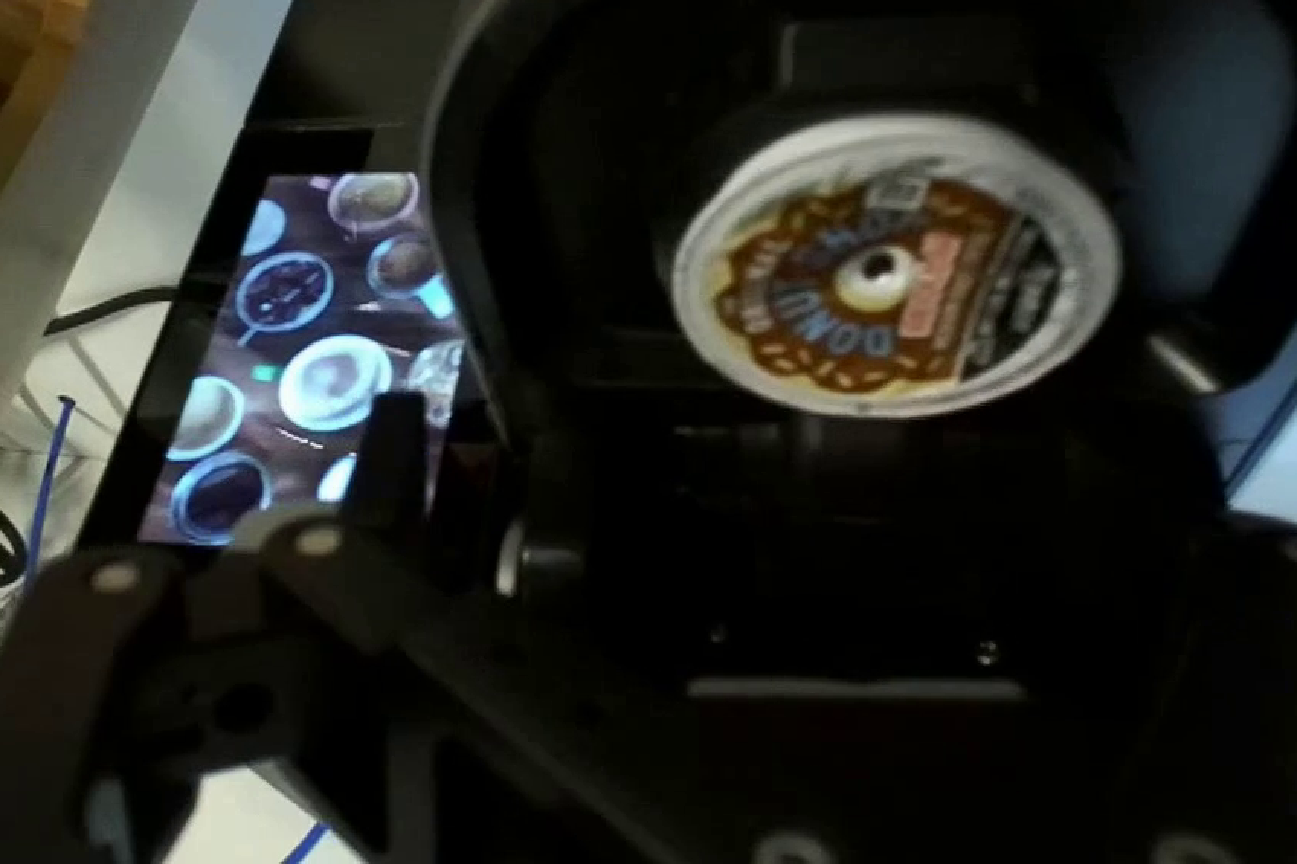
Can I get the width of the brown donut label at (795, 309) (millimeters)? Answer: 39 mm.
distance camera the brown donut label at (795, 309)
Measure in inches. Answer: 5.6 in.
